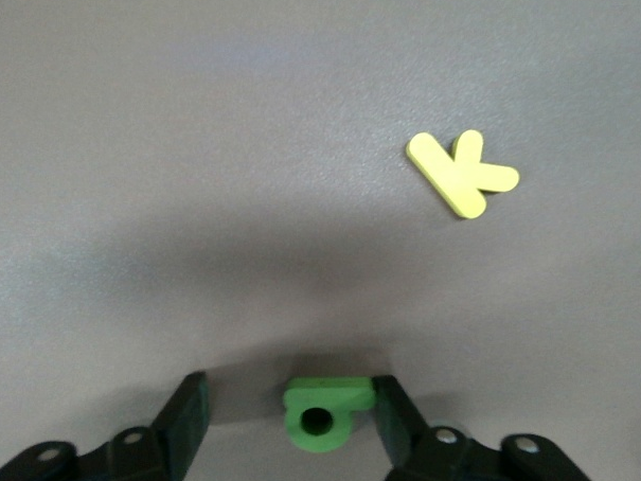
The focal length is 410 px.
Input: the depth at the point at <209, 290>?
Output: Roughly 0.146 m from the viewpoint.
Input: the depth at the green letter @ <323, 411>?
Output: Roughly 0.148 m from the viewpoint.
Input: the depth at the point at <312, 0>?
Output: Roughly 0.135 m from the viewpoint.
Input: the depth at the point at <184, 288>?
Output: Roughly 0.146 m from the viewpoint.
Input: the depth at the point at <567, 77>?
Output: Roughly 0.134 m from the viewpoint.
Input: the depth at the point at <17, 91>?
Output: Roughly 0.143 m from the viewpoint.
